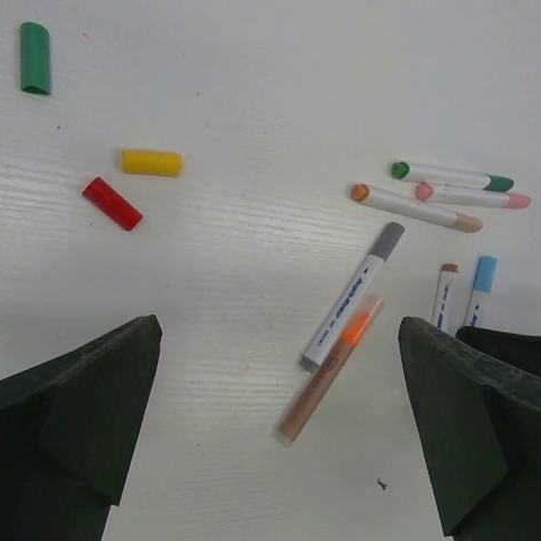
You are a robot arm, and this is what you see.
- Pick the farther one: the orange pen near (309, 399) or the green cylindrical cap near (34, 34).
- The orange pen
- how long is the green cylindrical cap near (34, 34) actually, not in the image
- Around 3.2 centimetres
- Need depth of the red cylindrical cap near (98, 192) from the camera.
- Around 22.4 centimetres
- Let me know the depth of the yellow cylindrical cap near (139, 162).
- Around 23.2 centimetres
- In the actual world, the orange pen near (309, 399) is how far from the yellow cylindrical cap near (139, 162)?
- Around 17.9 centimetres
